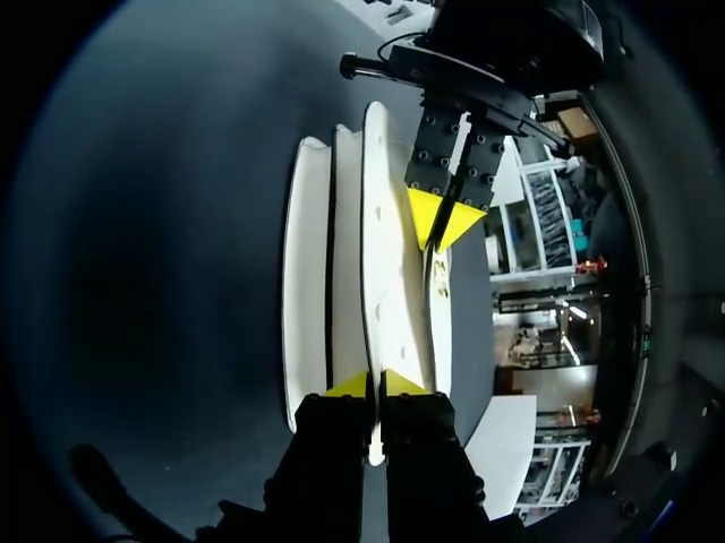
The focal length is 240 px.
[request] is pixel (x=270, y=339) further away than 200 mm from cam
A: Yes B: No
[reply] B
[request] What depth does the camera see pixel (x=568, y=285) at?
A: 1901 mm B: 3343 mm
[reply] A
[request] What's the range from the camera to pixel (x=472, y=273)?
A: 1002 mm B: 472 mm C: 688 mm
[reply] B
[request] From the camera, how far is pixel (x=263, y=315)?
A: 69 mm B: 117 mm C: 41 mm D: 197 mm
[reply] B
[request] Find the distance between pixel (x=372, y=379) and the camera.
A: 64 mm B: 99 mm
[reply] B
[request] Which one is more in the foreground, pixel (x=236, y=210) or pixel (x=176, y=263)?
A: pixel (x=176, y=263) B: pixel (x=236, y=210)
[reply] A
